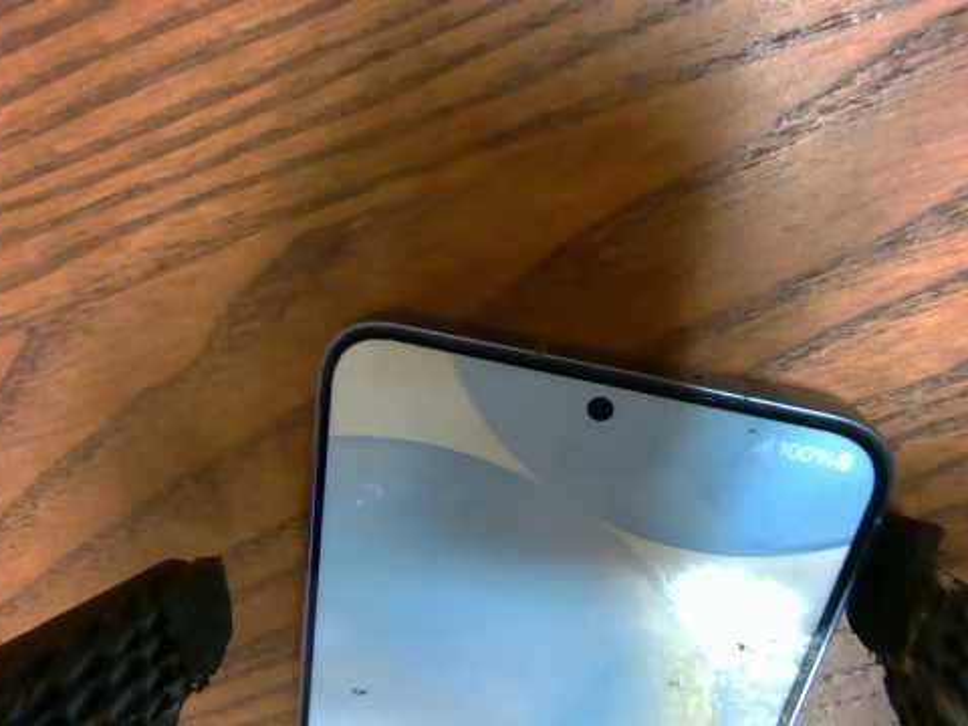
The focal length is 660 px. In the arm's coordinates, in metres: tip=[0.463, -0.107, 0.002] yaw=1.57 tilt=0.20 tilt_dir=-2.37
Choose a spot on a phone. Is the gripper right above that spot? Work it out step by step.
Phone: pixel (595, 523)
Going straight down, the gripper lands at: (516, 581)
Gap right in the image ≈ 0.011 m
Gap up in the image ≈ 0.011 m
Image right, in the arm's axes = (cos(yaw), sin(yaw)) = (cos(1.57), sin(1.57)) = (0.001, 1.000)
Image up, in the arm's axes = (-sin(yaw), cos(yaw)) = (-1.000, 0.001)
Move = gap right * image right + gap up * image up = 0.011 * (0.001, 1.000) + 0.011 * (-1.000, 0.001) = (-0.011, 0.011) m
Target = tip + move = (0.463, -0.107) + (-0.011, 0.011) = (0.452, -0.096) m
Length of the move = sqrt((-0.011)^2 + 0.011^2) = 0.016 m
Lined up (within 0.02 m)? 0.016 < 0.02, so yes
